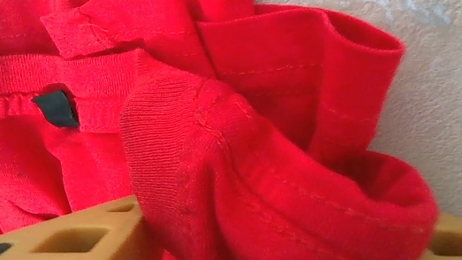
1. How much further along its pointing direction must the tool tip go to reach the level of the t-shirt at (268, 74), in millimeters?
The t-shirt at (268, 74): 14 millimeters.
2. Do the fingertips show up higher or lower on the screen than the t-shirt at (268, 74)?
In the photo, the fingertips appear lower than the t-shirt at (268, 74).
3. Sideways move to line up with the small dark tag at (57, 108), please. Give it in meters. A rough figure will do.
Should be 0.07 meters to the left.
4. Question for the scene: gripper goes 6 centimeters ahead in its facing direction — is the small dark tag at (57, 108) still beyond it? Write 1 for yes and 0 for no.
0
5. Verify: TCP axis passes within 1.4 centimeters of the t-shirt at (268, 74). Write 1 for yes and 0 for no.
0
